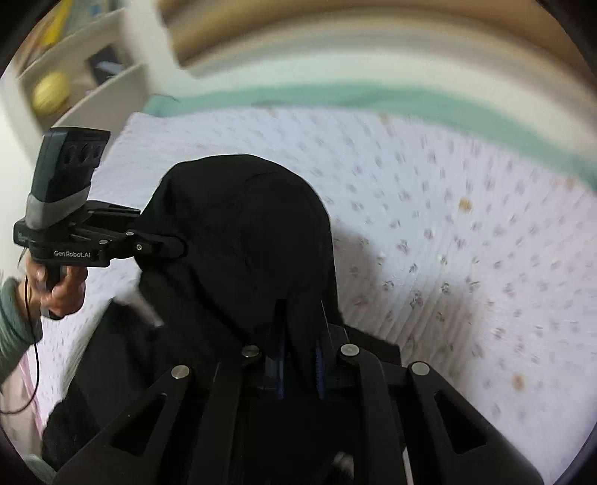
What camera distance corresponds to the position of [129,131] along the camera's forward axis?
2.354 feet

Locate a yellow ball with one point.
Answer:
[50,93]

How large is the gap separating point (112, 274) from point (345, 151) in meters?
0.47

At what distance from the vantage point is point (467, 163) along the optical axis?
0.683ft

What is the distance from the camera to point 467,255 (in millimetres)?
176

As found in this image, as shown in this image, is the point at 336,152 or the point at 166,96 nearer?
the point at 336,152

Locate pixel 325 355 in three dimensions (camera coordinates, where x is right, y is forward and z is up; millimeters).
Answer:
(11, 78, -39)

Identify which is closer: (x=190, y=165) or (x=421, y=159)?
(x=190, y=165)

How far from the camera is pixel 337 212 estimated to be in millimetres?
258

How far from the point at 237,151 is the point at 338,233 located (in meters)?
0.27

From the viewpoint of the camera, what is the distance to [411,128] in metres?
0.26

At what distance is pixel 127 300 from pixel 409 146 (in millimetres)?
483

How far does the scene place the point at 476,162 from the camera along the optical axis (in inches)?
7.97

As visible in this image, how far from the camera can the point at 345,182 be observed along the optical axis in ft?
0.89

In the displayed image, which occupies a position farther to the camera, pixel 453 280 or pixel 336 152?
pixel 336 152

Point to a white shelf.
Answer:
(114, 99)

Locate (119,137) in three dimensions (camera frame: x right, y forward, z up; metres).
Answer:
(-0.819, 0.730, 0.521)

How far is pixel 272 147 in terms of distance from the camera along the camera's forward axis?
0.36m

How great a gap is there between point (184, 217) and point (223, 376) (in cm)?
13.6

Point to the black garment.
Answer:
[246,239]
